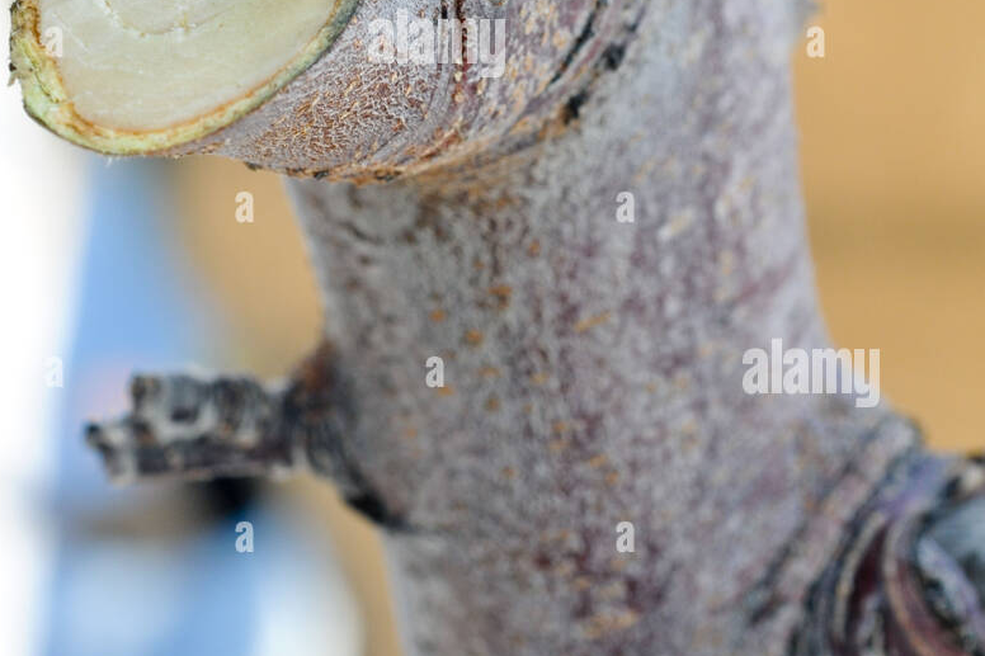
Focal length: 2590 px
grip width for the branch located at (236,429):
9 millimeters
the branch located at (236,429) distance from lens:
237 millimeters
